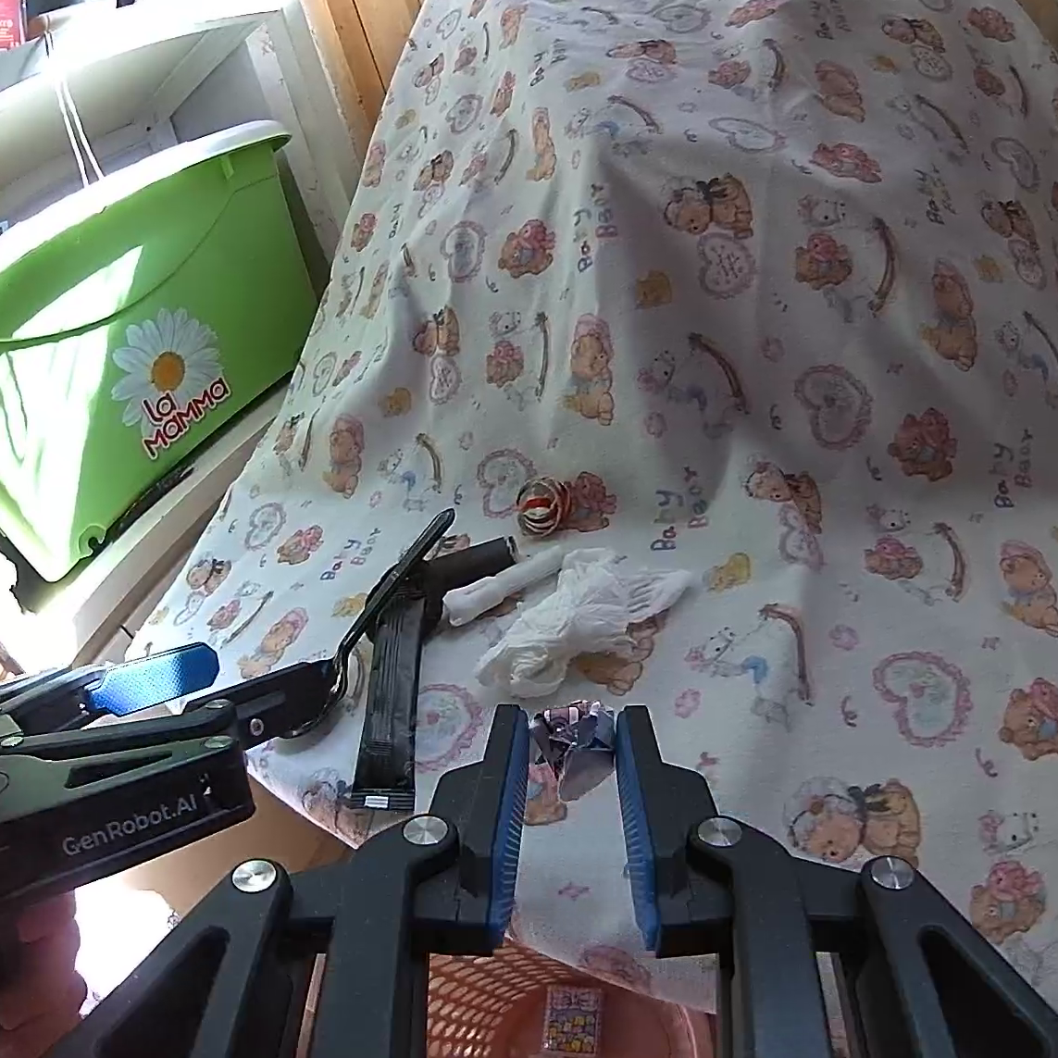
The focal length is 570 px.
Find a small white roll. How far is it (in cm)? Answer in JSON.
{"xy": [499, 587], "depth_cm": 22.3}
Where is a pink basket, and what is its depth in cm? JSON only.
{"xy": [471, 1026], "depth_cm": 37.7}
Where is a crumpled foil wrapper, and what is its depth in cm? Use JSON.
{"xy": [573, 740], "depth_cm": 12.1}
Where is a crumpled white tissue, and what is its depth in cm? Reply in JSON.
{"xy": [573, 619], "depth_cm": 18.4}
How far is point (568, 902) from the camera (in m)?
0.135
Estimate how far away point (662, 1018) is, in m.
0.389
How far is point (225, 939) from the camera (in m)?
0.052
